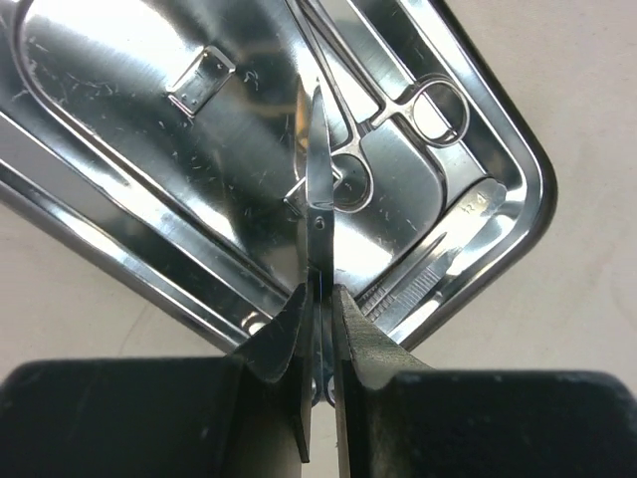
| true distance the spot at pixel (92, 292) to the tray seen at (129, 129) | 7 centimeters |
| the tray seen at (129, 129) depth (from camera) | 15 centimeters |
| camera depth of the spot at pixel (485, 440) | 3 centimeters |
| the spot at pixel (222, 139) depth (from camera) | 15 centimeters |
